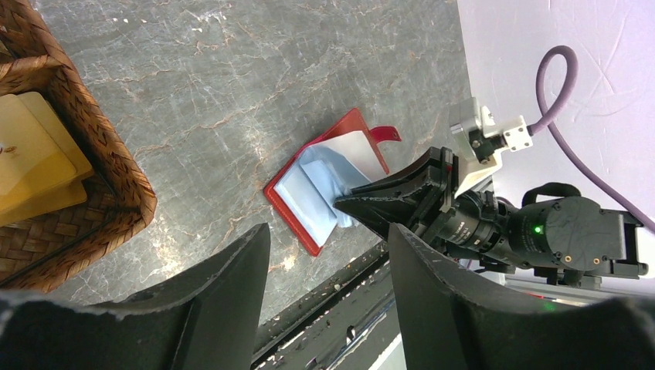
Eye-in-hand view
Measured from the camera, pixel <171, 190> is 27.6 cm away.
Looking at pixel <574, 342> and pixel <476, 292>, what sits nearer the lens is pixel <574, 342>.
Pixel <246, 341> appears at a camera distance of 10.5 cm.
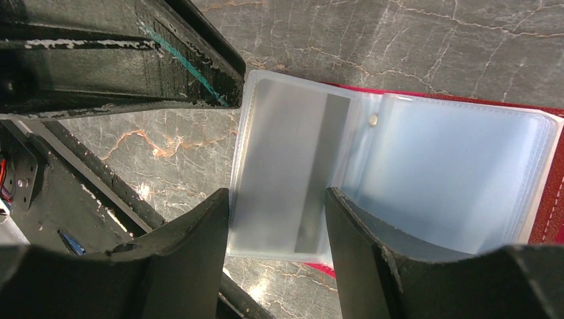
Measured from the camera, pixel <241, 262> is 19.2 cm away.
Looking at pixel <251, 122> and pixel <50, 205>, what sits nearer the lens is pixel <251, 122>.
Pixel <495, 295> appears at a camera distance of 3.7 cm.
